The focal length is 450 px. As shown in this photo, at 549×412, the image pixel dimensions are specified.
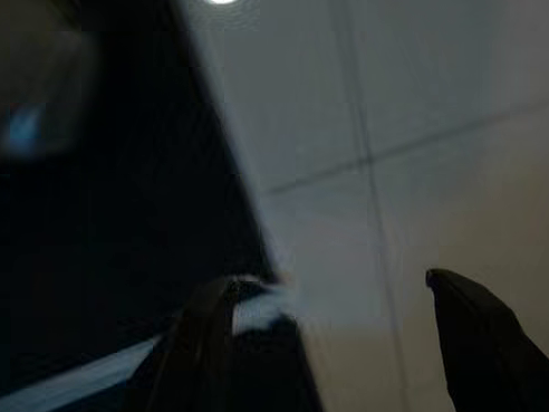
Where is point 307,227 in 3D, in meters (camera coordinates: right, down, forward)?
(0.054, 0.035, 0.734)

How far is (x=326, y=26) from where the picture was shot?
2.092ft

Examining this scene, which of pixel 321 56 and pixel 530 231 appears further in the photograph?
pixel 530 231

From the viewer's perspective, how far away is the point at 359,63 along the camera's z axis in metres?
0.666

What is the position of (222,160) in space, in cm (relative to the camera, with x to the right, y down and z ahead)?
(-7.3, -6.5, 65.3)

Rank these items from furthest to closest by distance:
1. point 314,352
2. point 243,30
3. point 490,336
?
1. point 314,352
2. point 243,30
3. point 490,336

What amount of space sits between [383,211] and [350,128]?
0.160 meters

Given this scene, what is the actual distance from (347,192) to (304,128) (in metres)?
0.132

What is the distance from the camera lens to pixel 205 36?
0.601m

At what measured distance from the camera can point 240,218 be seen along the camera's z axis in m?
0.692

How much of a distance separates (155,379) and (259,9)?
607mm

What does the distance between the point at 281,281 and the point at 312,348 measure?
165 mm

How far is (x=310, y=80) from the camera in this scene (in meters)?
0.657

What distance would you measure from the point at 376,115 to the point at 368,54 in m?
0.092

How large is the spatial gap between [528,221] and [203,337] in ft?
3.041

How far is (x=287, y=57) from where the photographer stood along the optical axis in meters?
0.638

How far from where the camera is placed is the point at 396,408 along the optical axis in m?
0.926

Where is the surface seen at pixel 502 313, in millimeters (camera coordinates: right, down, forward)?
(43, 20, 83)

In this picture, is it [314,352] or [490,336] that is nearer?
[490,336]

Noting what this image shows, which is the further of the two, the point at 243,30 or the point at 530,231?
the point at 530,231

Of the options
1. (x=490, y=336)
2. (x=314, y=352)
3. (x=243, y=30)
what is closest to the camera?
(x=490, y=336)

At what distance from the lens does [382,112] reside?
2.309 ft

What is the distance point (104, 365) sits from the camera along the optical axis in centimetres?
71.6
